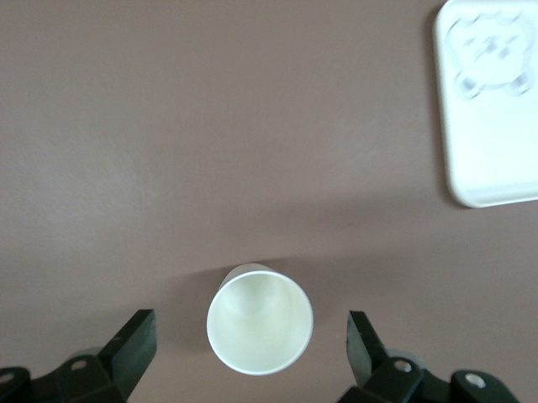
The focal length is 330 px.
left-right and up-down from the gripper's centerline to the bear-printed tray at (x=492, y=110) ... 250 mm to the right and 148 mm up
forward distance from fingertips along the approach axis to the bear-printed tray at (x=492, y=110) ... 201 mm
